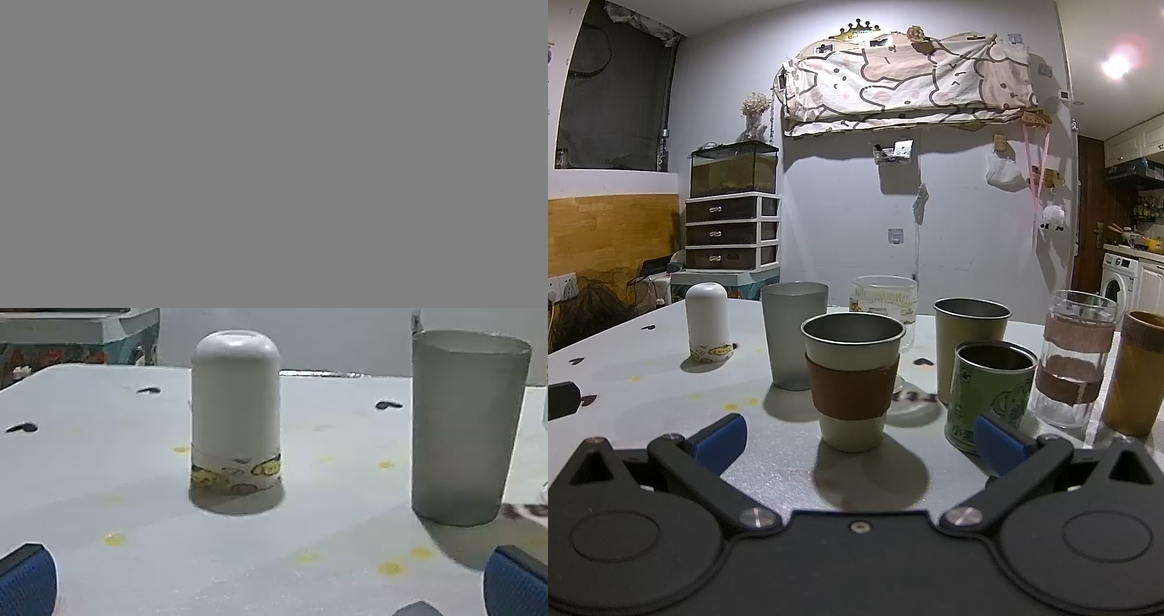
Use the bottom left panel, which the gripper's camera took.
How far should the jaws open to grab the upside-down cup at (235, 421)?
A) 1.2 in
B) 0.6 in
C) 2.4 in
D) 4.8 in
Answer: C) 2.4 in
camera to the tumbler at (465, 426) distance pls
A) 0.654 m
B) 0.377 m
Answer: B) 0.377 m
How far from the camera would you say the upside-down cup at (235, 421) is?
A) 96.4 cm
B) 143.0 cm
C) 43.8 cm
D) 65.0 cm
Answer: C) 43.8 cm
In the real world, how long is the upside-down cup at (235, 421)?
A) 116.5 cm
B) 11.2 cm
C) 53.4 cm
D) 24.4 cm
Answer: B) 11.2 cm
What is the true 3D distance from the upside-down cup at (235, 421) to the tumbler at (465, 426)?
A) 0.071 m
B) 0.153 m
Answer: B) 0.153 m
